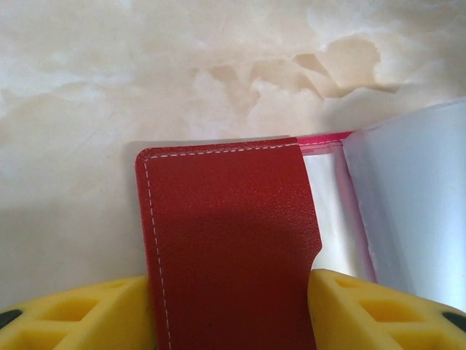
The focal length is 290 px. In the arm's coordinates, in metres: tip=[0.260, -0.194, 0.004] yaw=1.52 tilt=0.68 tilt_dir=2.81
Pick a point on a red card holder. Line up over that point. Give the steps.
Red card holder: pixel (231, 238)
Where the gripper would land: (230, 282)
Error right in the picture ≈ -0.001 m
Error up in the picture ≈ 0.014 m
Picture right, in the arm's axes = (cos(yaw), sin(yaw)) = (cos(1.52), sin(1.52)) = (0.051, 0.999)
Picture up, in the arm's axes = (-sin(yaw), cos(yaw)) = (-0.999, 0.051)
Move = error right * picture right + error up * picture up = -0.001 * (0.051, 0.999) + 0.014 * (-0.999, 0.051) = (-0.014, 0.000) m
Target = tip + move = (0.260, -0.194) + (-0.014, 0.000) = (0.246, -0.194) m
Distance to move = sqrt((-0.014)^2 + 0.000^2) = 0.014 m
Already lined up (within 0.02 m)? 0.014 < 0.02, so yes
